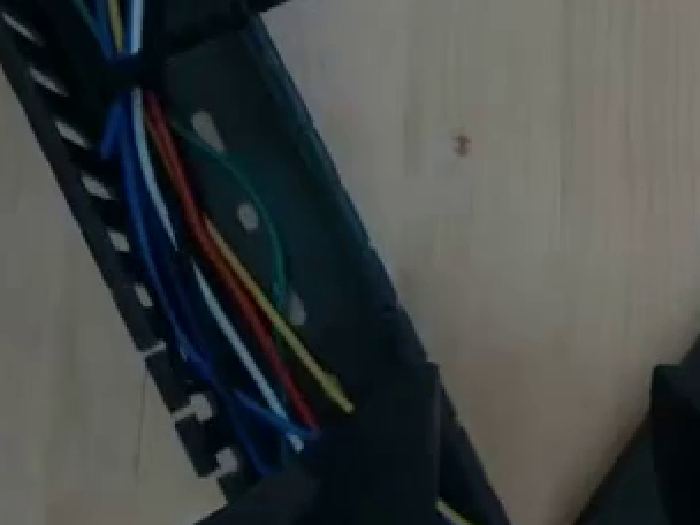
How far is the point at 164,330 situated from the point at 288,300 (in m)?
0.031

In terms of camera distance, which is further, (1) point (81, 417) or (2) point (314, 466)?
(1) point (81, 417)

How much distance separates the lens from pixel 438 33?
0.206 m

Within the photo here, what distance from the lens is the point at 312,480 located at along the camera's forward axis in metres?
0.069

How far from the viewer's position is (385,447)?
7.5cm

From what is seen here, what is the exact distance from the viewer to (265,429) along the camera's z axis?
0.638ft

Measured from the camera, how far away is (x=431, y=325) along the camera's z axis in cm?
19.9

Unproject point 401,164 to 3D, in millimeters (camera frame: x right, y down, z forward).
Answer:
(15, -27, 203)

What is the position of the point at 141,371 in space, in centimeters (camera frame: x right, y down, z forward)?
(-5.2, 2.8, 20.2)

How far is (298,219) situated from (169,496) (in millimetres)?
78

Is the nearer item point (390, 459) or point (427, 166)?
point (390, 459)

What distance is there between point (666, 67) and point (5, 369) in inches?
7.69

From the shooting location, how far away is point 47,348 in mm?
204

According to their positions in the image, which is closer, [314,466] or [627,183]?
[314,466]

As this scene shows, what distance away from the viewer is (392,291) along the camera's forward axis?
0.197 m

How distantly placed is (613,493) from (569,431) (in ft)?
0.067

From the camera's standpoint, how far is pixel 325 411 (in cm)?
19.6

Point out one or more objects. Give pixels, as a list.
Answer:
- cables [180, 192]
